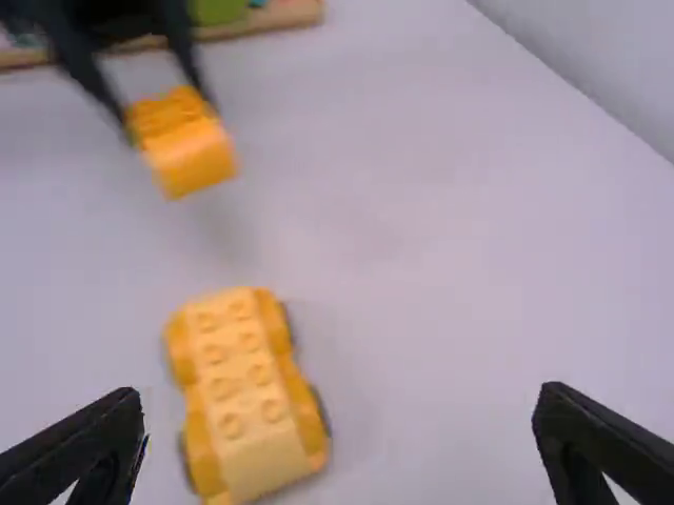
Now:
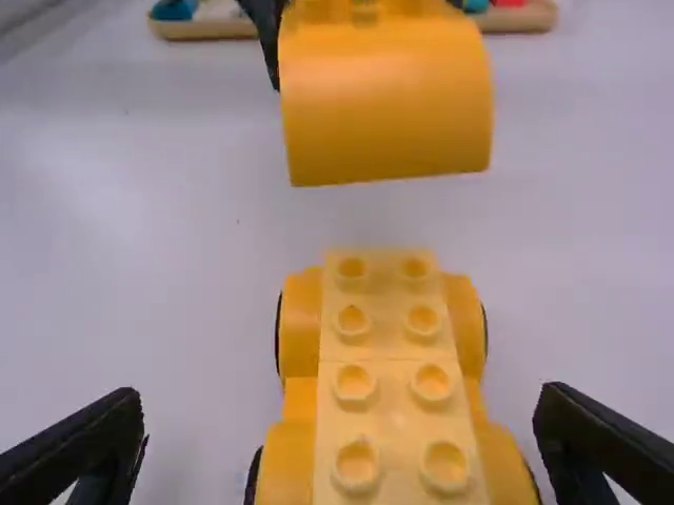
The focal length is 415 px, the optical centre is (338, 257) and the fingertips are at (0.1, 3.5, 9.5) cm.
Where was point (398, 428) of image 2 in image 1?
[246, 401]
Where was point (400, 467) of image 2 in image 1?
[251, 418]
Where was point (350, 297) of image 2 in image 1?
[205, 337]
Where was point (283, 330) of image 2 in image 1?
[173, 361]
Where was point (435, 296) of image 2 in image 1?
[253, 322]
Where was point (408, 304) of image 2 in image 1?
[238, 333]
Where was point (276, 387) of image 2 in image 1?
[177, 396]
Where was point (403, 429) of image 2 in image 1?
[248, 400]
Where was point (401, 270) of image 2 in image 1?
[231, 311]
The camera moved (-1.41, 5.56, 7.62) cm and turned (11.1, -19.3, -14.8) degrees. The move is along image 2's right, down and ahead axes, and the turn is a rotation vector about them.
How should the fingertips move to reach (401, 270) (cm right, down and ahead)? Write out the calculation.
In image 1: (231, 311)
Lens distortion: small
Corrected for the turn = (231, 311) rotated by (-11.1, 19.3, 14.8) degrees = (350, 381)
Parallax in y = 381 - 270 = 111 px
Pixels from centre = 381 - 257 = 124 px
Depth = (focal length * move down - pixels from centre * move ahead) / parallax = (415 * 5.56 - 124 * 7.62) / 111 = (2307.4 - 944.88) / 111 = 1362.52 / 111 = 12.3 cm
Right of the camera = (x - centre x) * depth / focal length = (401 - 338) * 12.3 / 415 = 1.9 cm
Down from the camera = (y - centre y) * depth / focal length = (270 - 257) * 12.3 / 415 = 0.4 cm
From the fingertips = (right, down, depth) - fingertips = (1.9, 0.4, 12.3) - (0.1, 3.5, 9.5) = (1.8, -3.1, 2.8) cm
Would closing now pinch that exact spot? no
